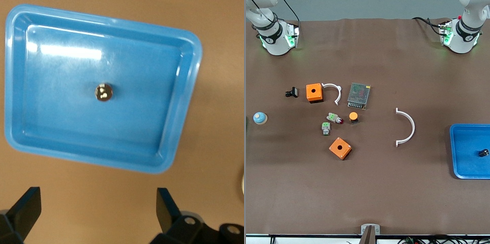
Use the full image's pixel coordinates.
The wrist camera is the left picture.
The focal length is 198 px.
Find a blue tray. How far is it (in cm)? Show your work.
Location: (23, 142)
Edges: (5, 74), (188, 105)
Span in the image = √((188 − 5)² + (105 − 74)²) = 186 px
Physical span ≈ 33.5 cm
Distance = focal length × physical span ÷ span in the image = 198 × 33.5 ÷ 186 = 35.7 cm
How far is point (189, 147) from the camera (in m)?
0.405
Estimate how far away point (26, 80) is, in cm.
37.8
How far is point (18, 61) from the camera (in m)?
0.358
